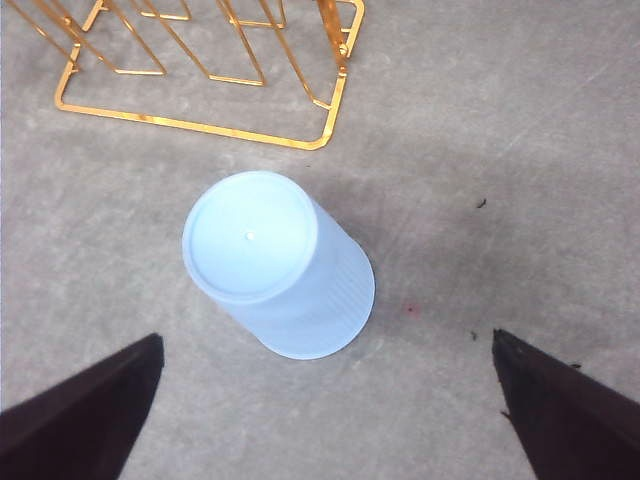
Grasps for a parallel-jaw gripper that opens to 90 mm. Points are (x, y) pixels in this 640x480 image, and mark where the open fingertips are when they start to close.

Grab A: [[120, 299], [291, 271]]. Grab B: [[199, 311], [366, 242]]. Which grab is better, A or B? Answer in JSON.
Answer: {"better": "B", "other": "finger_hits_object"}

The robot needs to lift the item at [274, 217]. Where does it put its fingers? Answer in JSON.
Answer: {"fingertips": [[222, 332], [342, 205]]}

